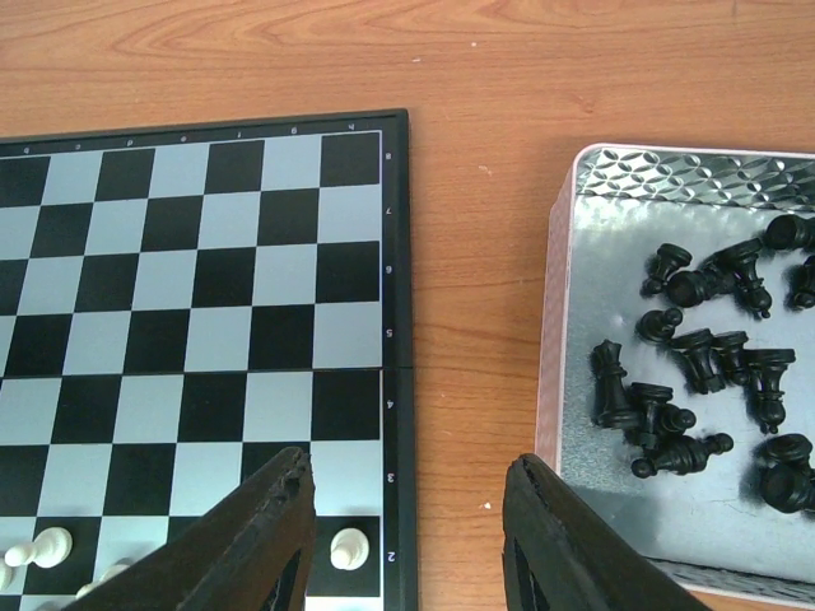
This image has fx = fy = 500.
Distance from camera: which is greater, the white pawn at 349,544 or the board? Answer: the board
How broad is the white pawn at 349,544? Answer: 0.6 in
